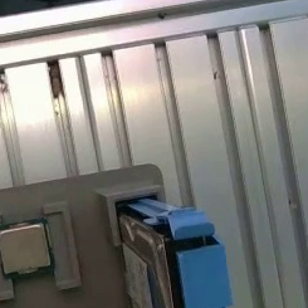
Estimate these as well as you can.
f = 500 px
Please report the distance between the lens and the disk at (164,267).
21.8 centimeters
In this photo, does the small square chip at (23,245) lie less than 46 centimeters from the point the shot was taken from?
Yes
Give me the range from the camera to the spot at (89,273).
34.9 centimeters
